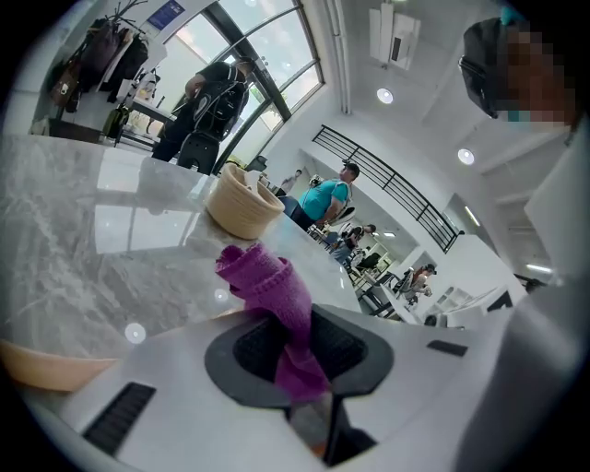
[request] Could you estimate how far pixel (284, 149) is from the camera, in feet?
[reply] 12.9 feet
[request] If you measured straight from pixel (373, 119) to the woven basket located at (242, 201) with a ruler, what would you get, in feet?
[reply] 19.6 feet
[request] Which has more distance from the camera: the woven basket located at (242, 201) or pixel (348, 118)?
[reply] pixel (348, 118)
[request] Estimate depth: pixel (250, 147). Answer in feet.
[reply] 11.0 feet
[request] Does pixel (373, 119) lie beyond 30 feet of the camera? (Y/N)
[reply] N
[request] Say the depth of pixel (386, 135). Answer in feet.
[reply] 11.7 feet
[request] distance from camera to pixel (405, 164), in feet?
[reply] 11.4 feet
